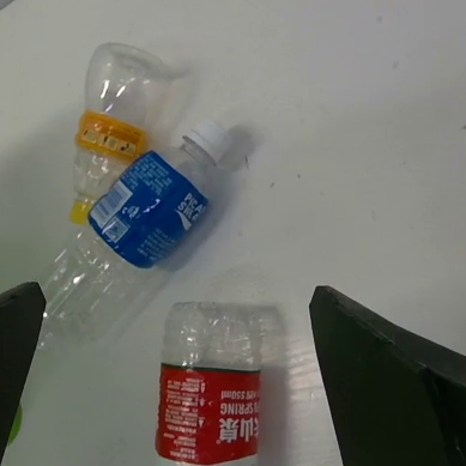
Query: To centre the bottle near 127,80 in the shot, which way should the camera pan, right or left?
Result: Left.
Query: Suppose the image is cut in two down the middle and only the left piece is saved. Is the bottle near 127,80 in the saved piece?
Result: Yes.
